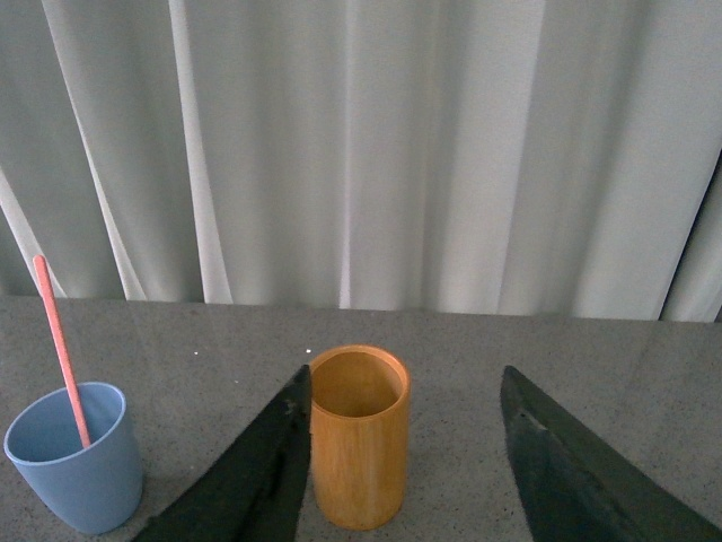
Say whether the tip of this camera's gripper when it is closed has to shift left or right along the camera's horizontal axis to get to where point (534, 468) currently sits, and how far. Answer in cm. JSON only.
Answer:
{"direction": "right", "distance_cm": 2.4}

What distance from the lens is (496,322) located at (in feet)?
2.060

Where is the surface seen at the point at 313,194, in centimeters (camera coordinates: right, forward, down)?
(-6.5, 59.7, -10.9)

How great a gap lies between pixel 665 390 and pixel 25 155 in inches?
32.81

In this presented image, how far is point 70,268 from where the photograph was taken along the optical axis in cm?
66.6

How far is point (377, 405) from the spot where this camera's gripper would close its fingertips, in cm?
30.4

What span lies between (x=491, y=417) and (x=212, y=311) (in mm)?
407

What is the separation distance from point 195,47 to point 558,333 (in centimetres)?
56.0

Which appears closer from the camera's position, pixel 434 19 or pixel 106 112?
pixel 434 19

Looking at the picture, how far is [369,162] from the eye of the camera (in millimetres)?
538

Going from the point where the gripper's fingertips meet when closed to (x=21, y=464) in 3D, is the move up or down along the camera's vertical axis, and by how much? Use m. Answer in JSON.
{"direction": "down", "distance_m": 0.105}

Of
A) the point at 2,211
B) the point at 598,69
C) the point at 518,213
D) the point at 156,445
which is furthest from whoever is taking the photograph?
the point at 2,211

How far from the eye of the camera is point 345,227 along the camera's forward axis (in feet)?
1.946

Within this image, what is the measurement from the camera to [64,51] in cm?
47.4

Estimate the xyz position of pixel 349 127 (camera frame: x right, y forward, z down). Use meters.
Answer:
(-0.014, 0.515, -0.172)

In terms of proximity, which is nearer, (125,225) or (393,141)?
(393,141)

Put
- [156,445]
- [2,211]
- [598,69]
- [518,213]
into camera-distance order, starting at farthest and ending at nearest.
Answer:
[2,211] → [518,213] → [598,69] → [156,445]

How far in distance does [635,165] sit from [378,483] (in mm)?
466

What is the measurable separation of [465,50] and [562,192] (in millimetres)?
210

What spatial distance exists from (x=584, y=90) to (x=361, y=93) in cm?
24.9

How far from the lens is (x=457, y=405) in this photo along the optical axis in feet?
1.604

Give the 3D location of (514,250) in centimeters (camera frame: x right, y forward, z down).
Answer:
(20.1, 58.9, -3.5)

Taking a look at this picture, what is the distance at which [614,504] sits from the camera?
0.062 metres

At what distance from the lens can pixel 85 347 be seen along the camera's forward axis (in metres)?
0.584

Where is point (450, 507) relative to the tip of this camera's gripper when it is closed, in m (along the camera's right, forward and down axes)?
(0.069, 0.285, 0.177)

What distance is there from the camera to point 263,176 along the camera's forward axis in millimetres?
570
